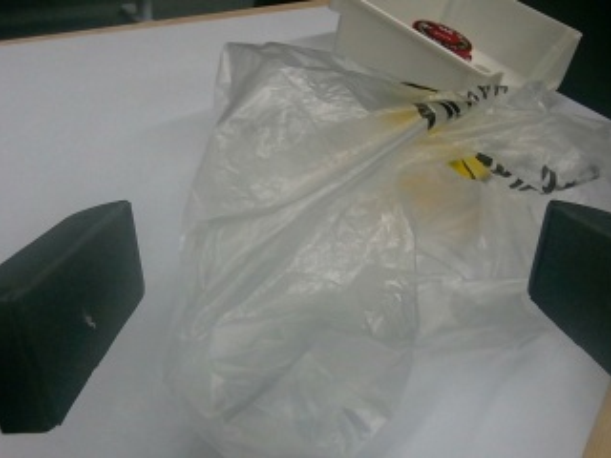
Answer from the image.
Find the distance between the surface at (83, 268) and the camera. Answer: I'd say 7.0 centimetres.
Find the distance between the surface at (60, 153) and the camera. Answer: I'd say 28.5 centimetres.
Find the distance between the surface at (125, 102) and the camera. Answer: I'd say 34.2 centimetres.
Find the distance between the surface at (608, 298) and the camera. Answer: I'd say 7.1 centimetres.
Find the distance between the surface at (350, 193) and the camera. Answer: I'd say 18.8 centimetres.
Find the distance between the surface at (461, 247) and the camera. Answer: I'd say 31.1 centimetres.
